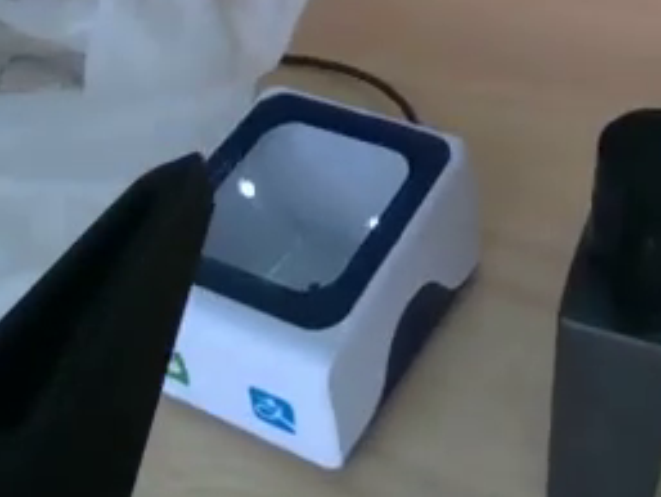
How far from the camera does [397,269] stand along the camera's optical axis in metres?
0.280

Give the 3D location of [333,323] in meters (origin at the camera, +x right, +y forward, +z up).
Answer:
(0.002, 0.268, -0.023)

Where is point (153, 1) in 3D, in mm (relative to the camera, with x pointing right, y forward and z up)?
(-90, 456, 129)

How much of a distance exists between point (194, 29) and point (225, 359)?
0.206 metres

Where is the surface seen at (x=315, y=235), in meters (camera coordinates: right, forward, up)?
(-0.004, 0.295, 0.004)

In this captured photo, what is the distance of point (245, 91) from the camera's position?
35.7 cm

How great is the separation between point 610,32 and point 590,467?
307 millimetres

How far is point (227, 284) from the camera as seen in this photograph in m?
0.286

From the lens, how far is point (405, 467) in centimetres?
29.5

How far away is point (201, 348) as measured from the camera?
0.292m

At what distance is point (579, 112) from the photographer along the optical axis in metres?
0.420

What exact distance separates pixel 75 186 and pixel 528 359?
0.176 metres

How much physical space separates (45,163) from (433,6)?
0.276 m

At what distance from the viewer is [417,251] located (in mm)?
289

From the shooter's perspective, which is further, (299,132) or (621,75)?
(621,75)

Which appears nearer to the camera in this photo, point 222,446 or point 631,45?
point 222,446

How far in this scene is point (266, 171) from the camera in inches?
12.52

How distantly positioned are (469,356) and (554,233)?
7.7cm

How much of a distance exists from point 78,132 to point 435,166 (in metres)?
0.126

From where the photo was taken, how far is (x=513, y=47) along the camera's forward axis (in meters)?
0.465
